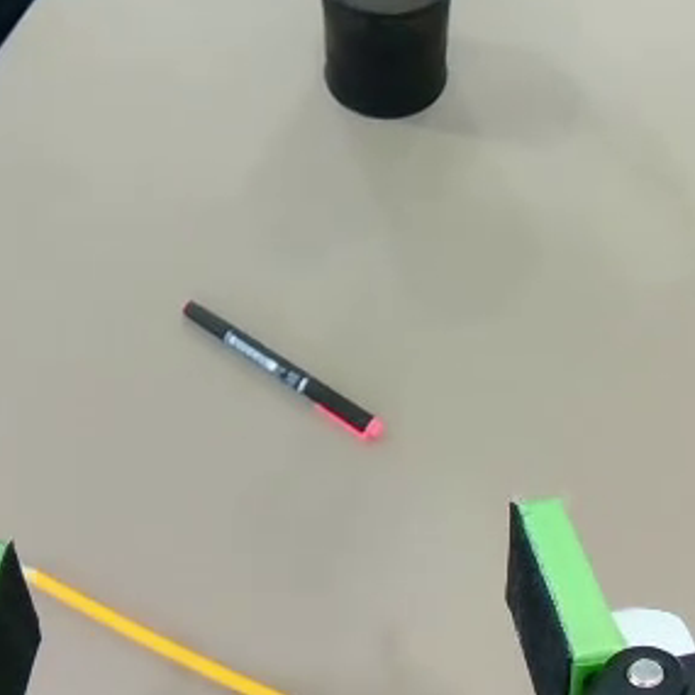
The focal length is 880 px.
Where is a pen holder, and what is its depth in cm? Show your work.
Location: (388, 20)
Edges: (323, 18), (447, 18)
Apparent size = 447 - 323 = 124 px
Actual size ≈ 7.4 cm
Depth = focal length · actual size / apparent size = 880 · 7.4 / 124 = 52.5 cm
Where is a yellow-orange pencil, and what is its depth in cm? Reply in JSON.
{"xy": [167, 642], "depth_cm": 43.5}
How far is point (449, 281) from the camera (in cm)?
50.9
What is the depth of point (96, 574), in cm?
46.0
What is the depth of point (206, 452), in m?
0.484
